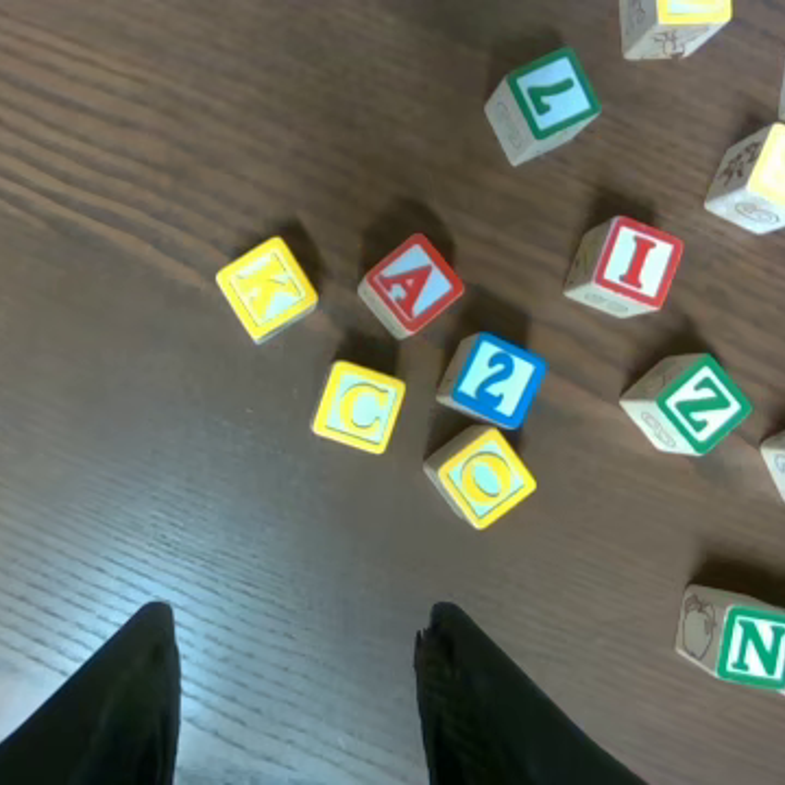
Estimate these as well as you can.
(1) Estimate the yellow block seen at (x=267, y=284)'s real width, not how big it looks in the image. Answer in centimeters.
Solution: about 3.0 centimetres
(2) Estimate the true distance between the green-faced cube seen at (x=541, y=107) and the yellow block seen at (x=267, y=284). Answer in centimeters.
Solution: about 12.8 centimetres
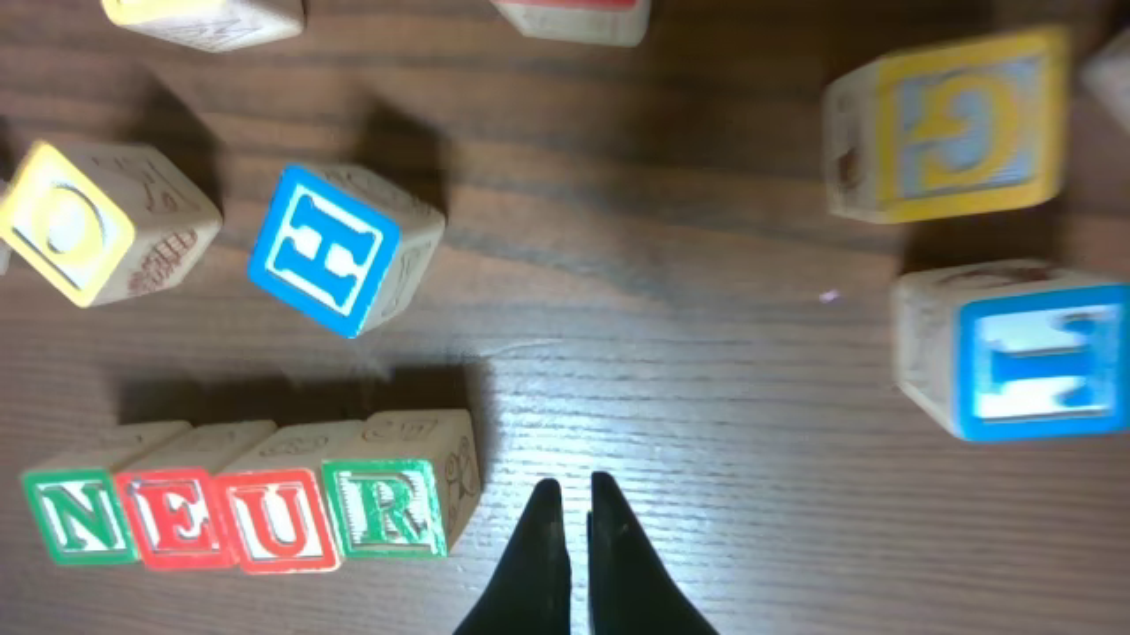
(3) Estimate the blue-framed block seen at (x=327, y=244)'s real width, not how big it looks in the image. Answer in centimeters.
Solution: about 3.0 centimetres
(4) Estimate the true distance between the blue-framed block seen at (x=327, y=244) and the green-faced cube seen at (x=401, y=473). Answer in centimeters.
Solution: about 5.7 centimetres
